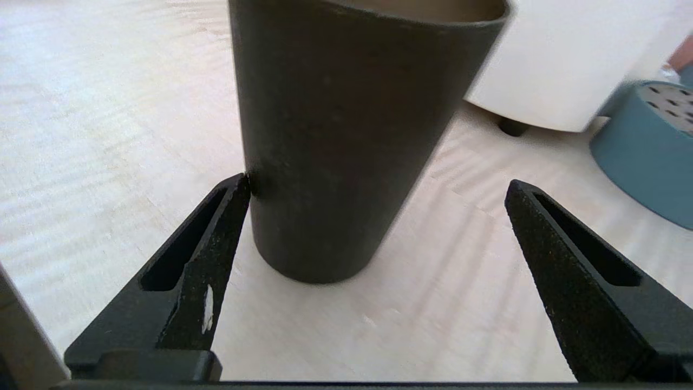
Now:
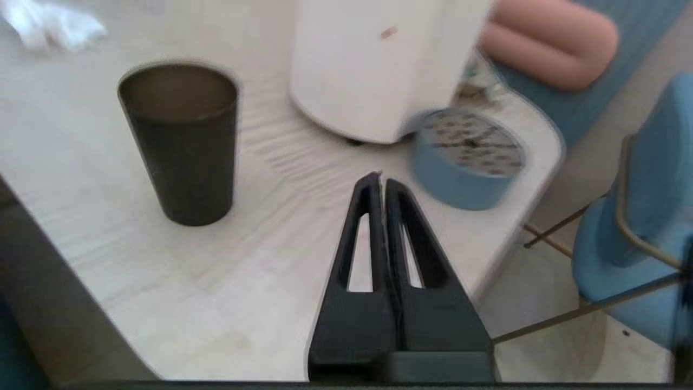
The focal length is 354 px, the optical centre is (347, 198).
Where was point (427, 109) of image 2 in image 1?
[632, 80]
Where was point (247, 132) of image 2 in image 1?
hidden
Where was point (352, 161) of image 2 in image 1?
[518, 157]
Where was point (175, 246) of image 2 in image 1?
[301, 327]
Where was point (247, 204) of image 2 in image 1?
[400, 235]
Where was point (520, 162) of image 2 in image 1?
out of view
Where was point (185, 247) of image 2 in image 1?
[322, 329]
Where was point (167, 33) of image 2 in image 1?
out of view
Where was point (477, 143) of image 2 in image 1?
out of view
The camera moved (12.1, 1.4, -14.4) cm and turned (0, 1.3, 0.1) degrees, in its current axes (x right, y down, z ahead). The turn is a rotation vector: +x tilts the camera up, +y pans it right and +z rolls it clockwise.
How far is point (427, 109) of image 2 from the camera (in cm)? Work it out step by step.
Match in image 1: (632, 80)
Lens distortion: small
Without the rotation = (632, 80) rotated by (0, -1.3, -0.1) degrees = (619, 82)
Shift in x = 619 - 427 = 192 px
Pixels from centre = 619 - 347 = 272 px
Depth = (focal length * move right - pixels from centre * move ahead) / shift = (354 * 12.1 - 272 * (-14.4)) / 192 = (4283.4 - (-3916.8)) / 192 = 8200.2 / 192 = 42.7 cm
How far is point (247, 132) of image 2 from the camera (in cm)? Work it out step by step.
Match in image 1: hidden, so can't triangulate
Estimated depth ≈ 41.6 cm
